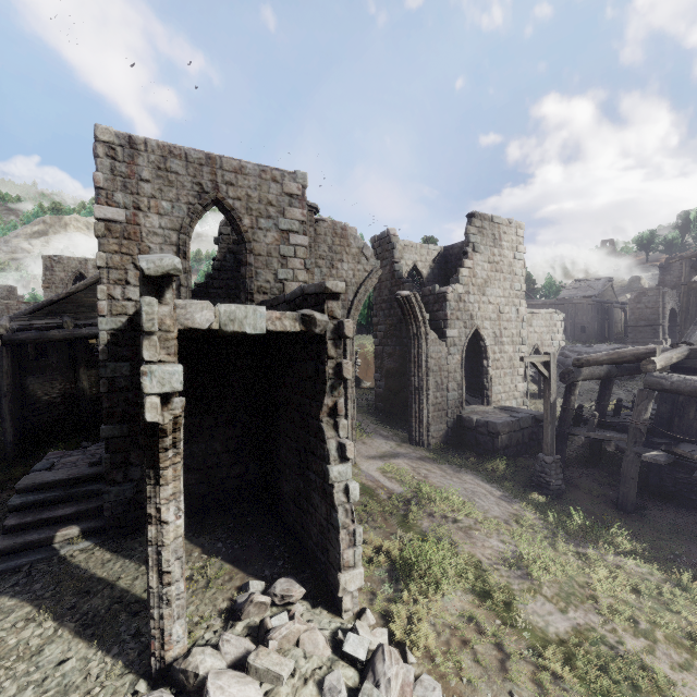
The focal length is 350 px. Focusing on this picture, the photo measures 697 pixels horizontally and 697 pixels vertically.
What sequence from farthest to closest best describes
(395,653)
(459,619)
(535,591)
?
1. (535,591)
2. (459,619)
3. (395,653)

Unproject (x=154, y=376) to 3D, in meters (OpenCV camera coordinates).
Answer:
(-2.57, 0.37, 4.60)

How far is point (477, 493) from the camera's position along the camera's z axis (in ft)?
37.7

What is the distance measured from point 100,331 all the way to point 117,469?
3755mm

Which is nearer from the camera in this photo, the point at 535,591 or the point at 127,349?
the point at 535,591

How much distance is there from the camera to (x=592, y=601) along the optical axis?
7.26m

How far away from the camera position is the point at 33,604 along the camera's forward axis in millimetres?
7363

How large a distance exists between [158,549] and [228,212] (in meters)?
9.18

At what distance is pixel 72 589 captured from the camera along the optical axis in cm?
756

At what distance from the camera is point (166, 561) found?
18.4ft

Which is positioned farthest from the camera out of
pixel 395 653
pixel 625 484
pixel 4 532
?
pixel 625 484

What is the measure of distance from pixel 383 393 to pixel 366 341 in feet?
30.2

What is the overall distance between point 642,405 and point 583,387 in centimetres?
1482

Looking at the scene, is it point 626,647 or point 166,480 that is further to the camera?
point 626,647

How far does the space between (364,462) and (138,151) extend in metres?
12.4

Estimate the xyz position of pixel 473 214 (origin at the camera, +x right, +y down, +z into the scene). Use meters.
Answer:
(6.04, -6.52, 16.89)

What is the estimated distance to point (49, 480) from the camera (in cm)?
1040

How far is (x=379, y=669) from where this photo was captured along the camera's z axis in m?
5.38

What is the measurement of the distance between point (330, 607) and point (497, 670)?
313 cm

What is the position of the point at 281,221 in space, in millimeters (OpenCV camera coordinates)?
(-2222, -4209, 11562)

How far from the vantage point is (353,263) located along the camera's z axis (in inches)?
534

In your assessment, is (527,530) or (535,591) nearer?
(535,591)

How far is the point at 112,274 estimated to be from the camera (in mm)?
9375
